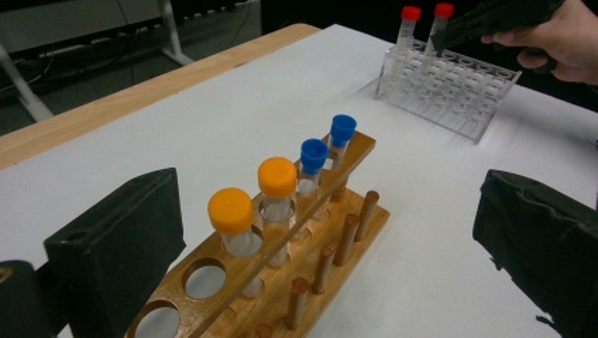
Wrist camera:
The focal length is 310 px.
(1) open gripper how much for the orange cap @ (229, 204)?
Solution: 0.8 in, roughly.
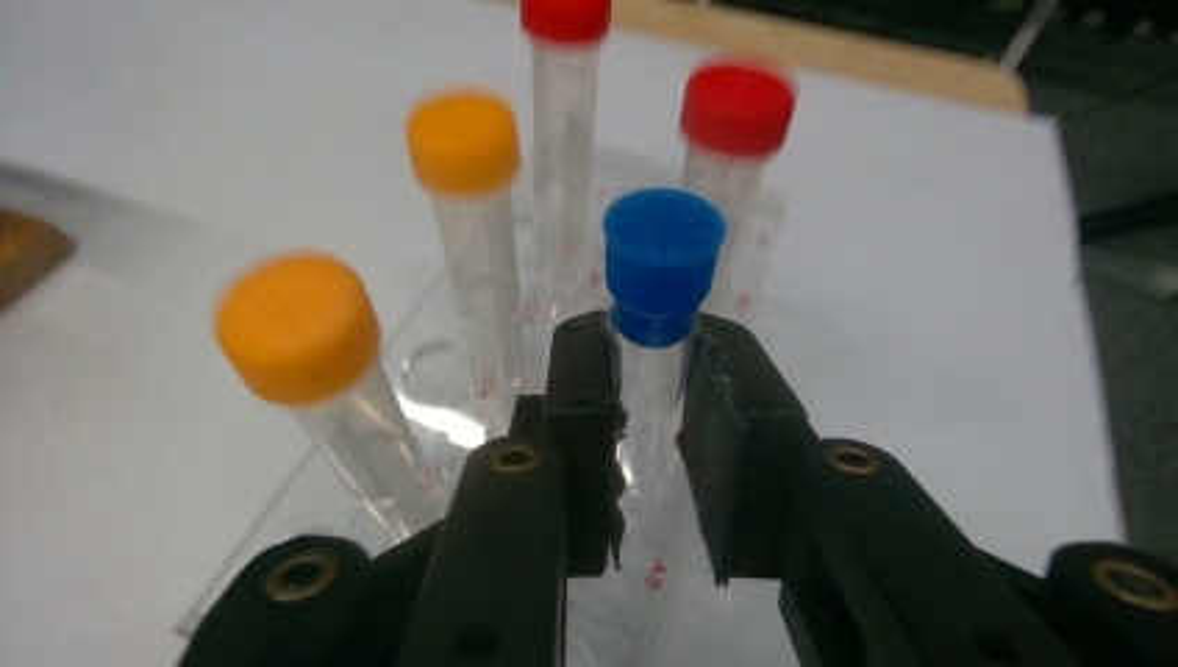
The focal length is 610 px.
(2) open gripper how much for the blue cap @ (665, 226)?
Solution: 0.5 in, roughly.
